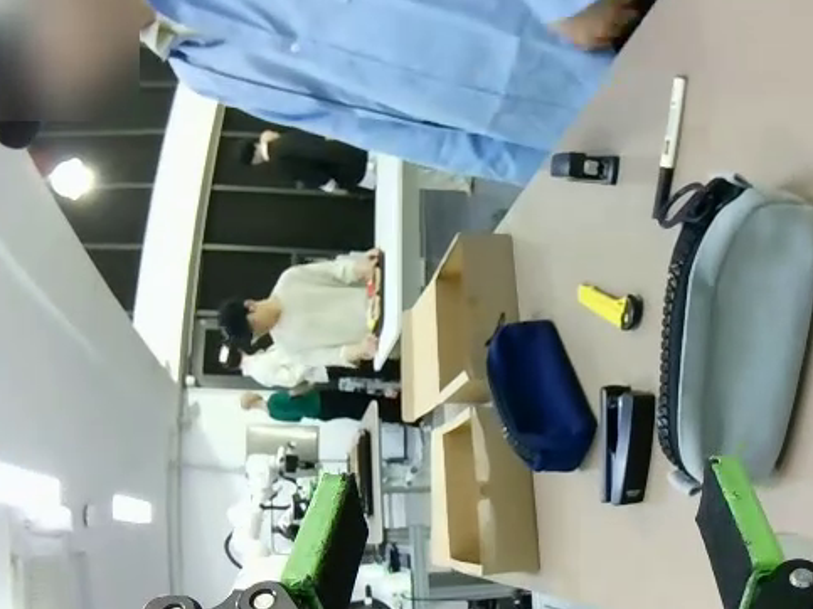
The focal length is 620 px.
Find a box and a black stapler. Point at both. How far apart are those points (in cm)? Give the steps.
Box: at (483, 532), depth: about 82.1 cm
Black stapler: at (625, 409), depth: about 58.1 cm
Difference in the image plane: about 24.8 cm
Depth difference = 82.1 - 58.1 = 24.0 cm
Total distance = sqrt(difference in the image plane^2 + depth difference^2) = sqrt(24.8^2 + 24.0^2) = 34.5 cm
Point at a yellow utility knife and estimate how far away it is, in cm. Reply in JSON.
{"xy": [621, 312], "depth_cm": 60.6}
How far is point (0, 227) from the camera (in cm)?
206.2
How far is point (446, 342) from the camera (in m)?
1.085
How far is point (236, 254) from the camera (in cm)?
593.6
